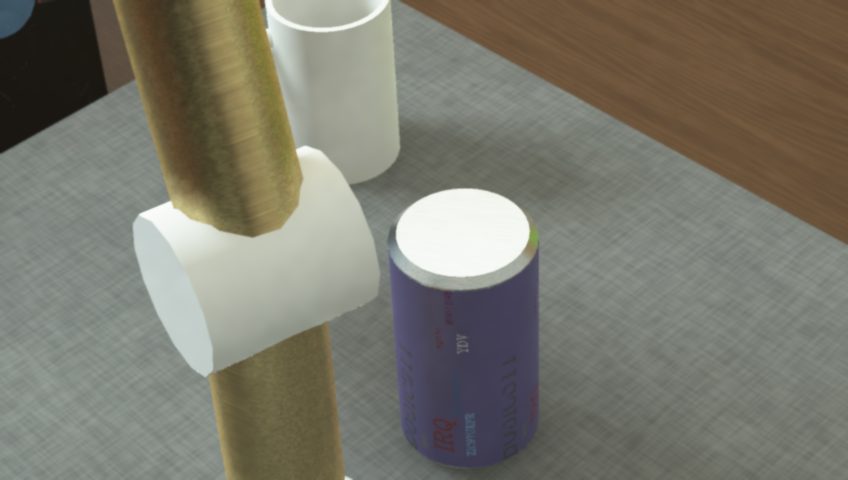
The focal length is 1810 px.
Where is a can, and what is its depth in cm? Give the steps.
Position in the image: (466, 326)
Edges: (463, 189), (463, 468)
Size in pixels = 468 − 189 = 279 px
Actual size ≈ 13.2 cm
Depth = focal length × actual size ÷ size in pixels = 1810 × 13.2 ÷ 279 = 85.6 cm
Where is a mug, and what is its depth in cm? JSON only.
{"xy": [338, 80], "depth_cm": 96.1}
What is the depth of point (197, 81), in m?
0.614
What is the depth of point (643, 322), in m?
0.917
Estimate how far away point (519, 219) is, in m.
0.794
